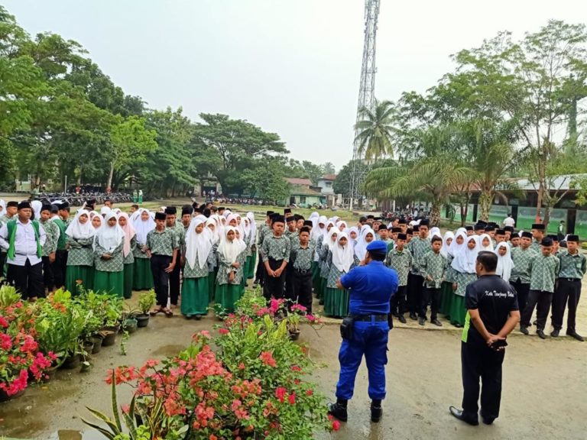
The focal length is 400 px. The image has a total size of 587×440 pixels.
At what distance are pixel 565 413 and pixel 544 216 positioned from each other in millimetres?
19294

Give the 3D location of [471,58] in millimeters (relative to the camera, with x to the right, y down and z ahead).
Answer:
(8473, -7708, 19156)

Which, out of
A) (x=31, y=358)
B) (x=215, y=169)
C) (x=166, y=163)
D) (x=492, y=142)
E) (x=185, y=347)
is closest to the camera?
(x=31, y=358)

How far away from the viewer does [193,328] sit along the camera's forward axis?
5484 millimetres

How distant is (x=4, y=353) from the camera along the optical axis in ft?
10.4

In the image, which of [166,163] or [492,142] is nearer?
[492,142]

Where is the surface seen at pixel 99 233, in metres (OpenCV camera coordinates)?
(-2.94, 0.20, 6.09)

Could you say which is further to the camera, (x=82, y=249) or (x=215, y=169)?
(x=215, y=169)

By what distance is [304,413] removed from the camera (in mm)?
2740

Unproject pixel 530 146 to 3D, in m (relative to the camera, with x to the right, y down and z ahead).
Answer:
(10.48, -3.26, 17.73)

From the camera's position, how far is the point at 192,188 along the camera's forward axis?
53.5 metres

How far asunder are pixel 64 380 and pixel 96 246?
8.95ft

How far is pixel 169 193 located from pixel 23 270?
4550 cm

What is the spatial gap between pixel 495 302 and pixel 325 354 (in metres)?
2.23

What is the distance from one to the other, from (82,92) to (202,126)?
26200 mm

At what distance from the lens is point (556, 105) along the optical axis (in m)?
17.5

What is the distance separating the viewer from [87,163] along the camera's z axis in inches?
1112

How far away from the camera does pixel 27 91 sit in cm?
1271

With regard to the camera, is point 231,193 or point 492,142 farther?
point 231,193

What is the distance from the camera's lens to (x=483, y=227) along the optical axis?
23.5 feet

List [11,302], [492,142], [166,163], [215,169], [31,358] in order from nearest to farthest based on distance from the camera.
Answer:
1. [31,358]
2. [11,302]
3. [492,142]
4. [166,163]
5. [215,169]

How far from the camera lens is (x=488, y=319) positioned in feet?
11.3

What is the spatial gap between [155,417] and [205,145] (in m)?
46.1
